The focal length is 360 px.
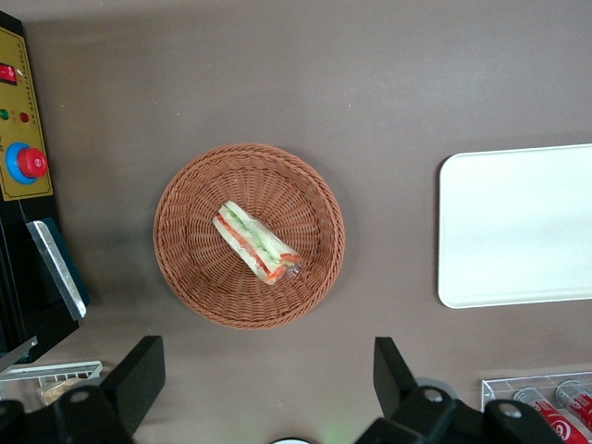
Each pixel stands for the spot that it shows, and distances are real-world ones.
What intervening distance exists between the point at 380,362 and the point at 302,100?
487 mm

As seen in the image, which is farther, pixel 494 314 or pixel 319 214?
pixel 494 314

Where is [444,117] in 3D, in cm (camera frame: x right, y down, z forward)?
(22.8, -17.0, 55.9)

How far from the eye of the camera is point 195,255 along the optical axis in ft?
1.957

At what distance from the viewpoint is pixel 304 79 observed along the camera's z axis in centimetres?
54.7

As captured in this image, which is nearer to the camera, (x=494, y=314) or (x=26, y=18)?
(x=26, y=18)

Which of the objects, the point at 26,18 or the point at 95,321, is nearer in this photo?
the point at 26,18

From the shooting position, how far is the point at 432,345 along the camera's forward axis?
647 mm

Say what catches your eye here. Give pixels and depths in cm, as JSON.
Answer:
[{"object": "sandwich", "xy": [257, 242], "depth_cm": 50.7}, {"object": "basket", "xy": [195, 278], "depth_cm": 59.2}]

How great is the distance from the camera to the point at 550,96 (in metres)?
0.552

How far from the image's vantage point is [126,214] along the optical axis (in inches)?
23.40

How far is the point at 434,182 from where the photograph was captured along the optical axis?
1.907 feet

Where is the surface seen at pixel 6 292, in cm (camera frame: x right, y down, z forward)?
(-38.1, 8.6, 46.6)

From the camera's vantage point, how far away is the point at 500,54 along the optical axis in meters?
0.539

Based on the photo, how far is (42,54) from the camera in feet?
1.772

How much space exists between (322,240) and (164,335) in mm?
336

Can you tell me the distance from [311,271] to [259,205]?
137 millimetres

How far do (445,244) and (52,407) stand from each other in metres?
0.592
